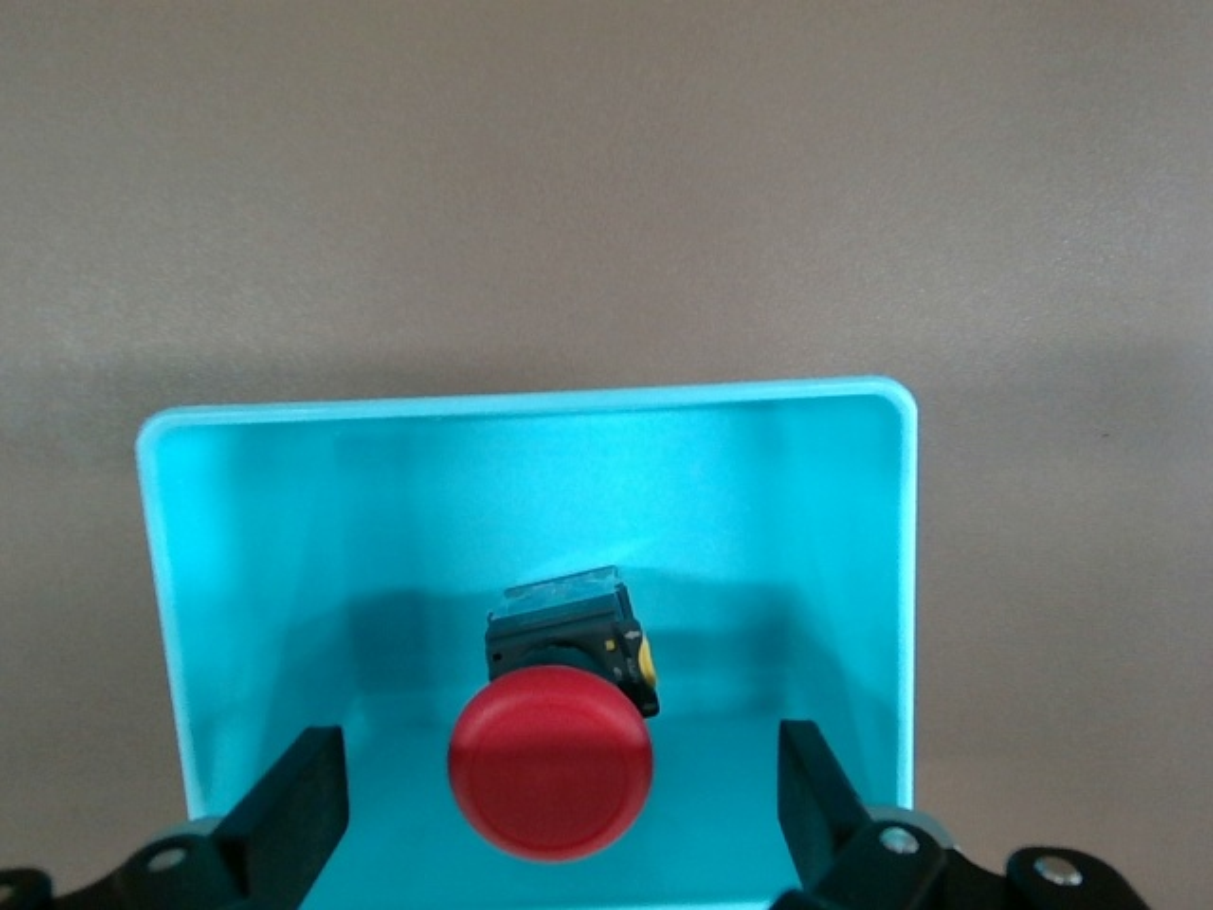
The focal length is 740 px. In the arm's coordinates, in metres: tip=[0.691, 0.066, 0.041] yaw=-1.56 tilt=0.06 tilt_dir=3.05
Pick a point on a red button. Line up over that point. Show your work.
Red button: pixel (550, 763)
Where the gripper would land: (566, 740)
Offset right in the image ≈ 0.000 m
Offset up in the image ≈ 0.012 m, after correcting for the viewing angle (in raw pixels, the point is below the landing spot)
Image right, in the arm's axes = (cos(yaw), sin(yaw)) = (cos(-1.56), sin(-1.56)) = (0.011, -1.000)
Image up, in the arm's axes = (-sin(yaw), cos(yaw)) = (1.000, 0.011)
Move = offset right · image right + offset up · image up = 0.000 · (0.011, -1.000) + 0.012 · (1.000, 0.011) = (0.012, 0.000) m
Target = tip + move = (0.691, 0.066) + (0.012, 0.000) = (0.703, 0.066) m
Distance to move = √(0.012² + 0.000²) = 0.012 m
Lined up already (within 0.02 m)? 0.012 < 0.02, so yes
